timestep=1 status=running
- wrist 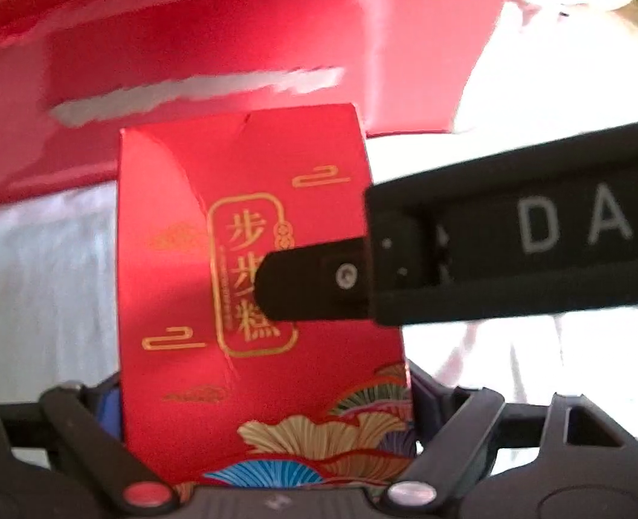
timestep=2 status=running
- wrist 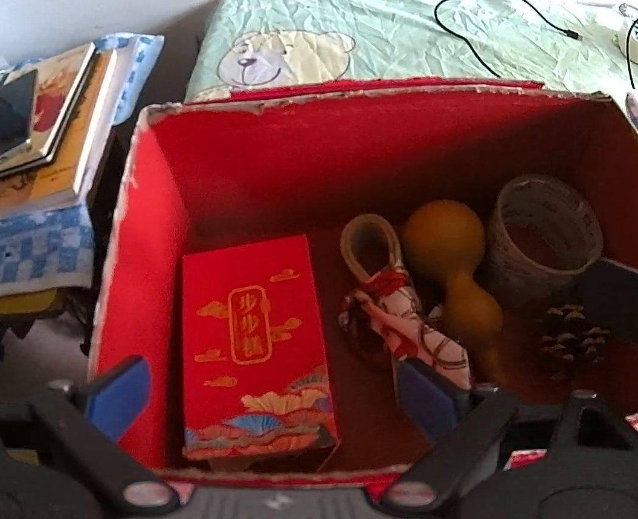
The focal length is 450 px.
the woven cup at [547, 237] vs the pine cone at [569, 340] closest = pine cone
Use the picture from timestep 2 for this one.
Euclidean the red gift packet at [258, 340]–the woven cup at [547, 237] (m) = 0.233
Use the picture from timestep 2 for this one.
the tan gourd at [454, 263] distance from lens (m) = 0.268
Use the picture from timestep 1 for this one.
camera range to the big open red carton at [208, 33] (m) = 0.146
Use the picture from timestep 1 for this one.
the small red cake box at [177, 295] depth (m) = 0.111
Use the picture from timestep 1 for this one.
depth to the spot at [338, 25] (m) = 0.155
